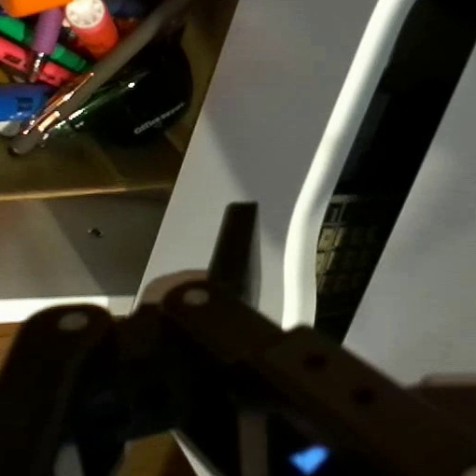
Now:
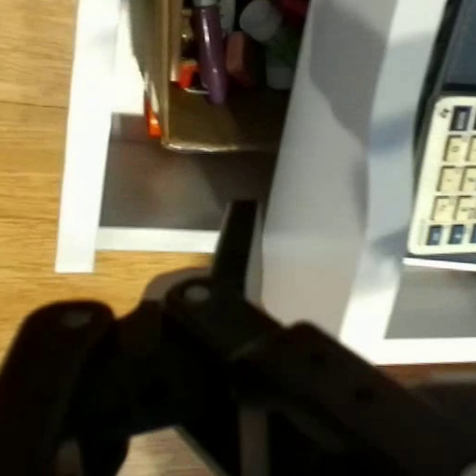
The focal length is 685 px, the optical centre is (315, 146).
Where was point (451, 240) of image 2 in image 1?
hidden
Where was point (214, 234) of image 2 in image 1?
out of view
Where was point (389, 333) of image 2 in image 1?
hidden
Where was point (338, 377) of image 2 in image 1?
on the gripper
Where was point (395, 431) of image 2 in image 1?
on the gripper
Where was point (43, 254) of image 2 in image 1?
out of view
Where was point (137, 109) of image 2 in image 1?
out of view
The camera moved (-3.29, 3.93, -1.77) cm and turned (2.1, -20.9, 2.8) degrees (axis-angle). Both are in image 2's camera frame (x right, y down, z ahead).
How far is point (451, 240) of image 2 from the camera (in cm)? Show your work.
Match in image 1: hidden, so can't triangulate
Estimated depth ~ 29.2 cm
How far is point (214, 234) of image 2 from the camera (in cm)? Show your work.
Match in image 1: out of view, so can't triangulate
Estimated depth ~ 33.6 cm
